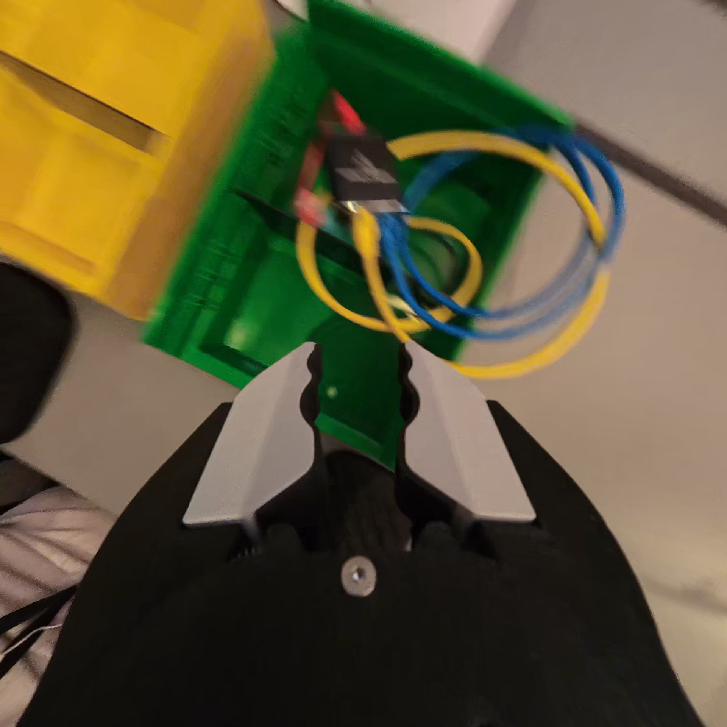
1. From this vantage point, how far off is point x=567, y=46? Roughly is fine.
Its depth is about 31 cm.
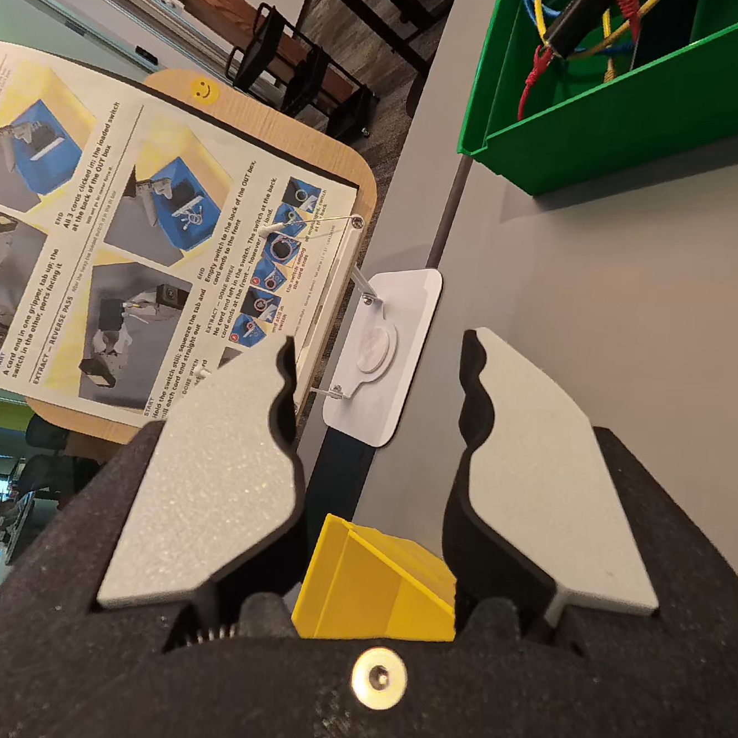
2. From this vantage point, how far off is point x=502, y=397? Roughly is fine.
Its depth is about 10 cm.
